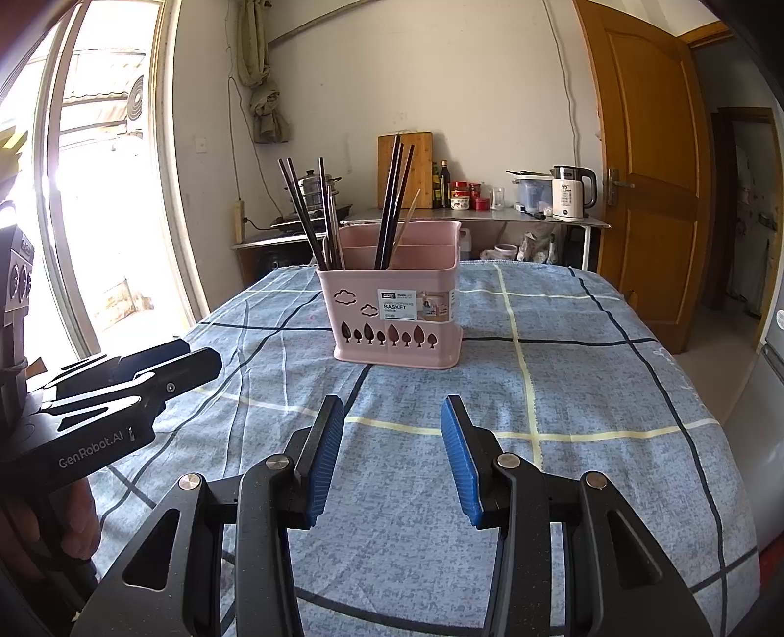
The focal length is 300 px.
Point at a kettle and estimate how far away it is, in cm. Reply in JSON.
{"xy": [570, 204], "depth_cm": 101.0}
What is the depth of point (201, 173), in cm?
112.6
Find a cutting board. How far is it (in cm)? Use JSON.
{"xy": [420, 178], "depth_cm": 146.3}
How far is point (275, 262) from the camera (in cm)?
156.0
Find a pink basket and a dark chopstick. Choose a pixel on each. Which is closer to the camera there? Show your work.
Pink basket: at (396, 315), depth ≈ 30.8 cm
Dark chopstick: at (292, 184), depth ≈ 27.9 cm
Depths: 27.9 < 30.8
Answer: dark chopstick
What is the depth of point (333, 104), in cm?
140.1
